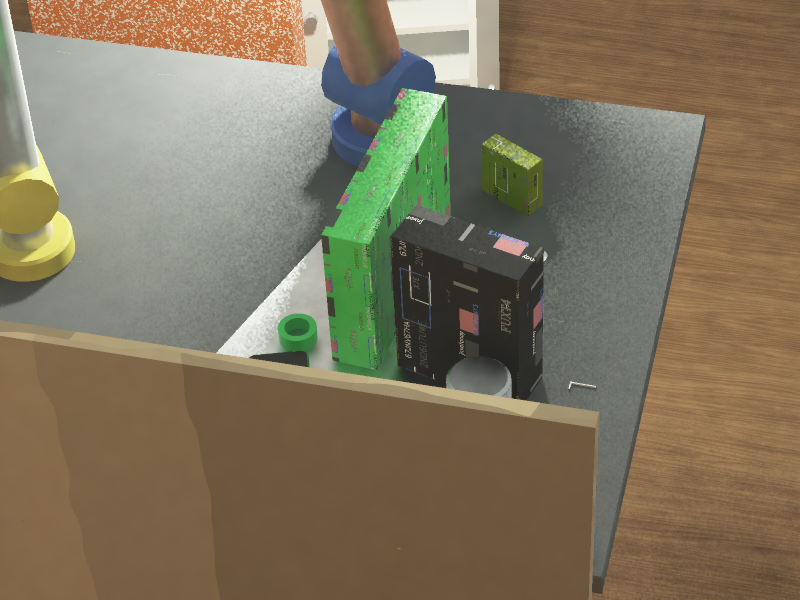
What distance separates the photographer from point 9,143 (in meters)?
2.486

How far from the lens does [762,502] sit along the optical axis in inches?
138.40

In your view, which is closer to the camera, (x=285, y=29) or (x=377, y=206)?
(x=377, y=206)

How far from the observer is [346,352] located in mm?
2473

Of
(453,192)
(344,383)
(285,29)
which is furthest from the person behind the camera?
(285,29)

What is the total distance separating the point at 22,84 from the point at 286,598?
74.6 centimetres

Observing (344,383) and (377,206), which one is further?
(377,206)

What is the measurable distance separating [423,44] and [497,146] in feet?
5.342

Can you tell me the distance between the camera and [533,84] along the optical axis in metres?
4.375

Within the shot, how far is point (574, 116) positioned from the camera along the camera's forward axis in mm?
2813

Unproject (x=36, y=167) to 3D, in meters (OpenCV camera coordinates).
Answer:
(-0.453, -0.165, 2.540)

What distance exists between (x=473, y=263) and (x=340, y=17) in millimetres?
446

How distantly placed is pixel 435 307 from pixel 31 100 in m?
0.816

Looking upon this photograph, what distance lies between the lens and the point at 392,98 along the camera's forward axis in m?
2.662

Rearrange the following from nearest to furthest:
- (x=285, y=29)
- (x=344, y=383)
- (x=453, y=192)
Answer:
(x=344, y=383) → (x=453, y=192) → (x=285, y=29)

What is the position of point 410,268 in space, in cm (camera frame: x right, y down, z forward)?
(1.2, -3.6, 235.1)

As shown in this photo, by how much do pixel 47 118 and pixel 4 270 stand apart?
332mm

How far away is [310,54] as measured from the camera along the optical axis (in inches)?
160.06

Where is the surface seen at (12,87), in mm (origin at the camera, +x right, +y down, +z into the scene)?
(-463, -254, 2439)

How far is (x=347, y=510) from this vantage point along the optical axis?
1.993m

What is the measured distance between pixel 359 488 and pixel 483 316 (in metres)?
0.430

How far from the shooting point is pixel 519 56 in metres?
4.448
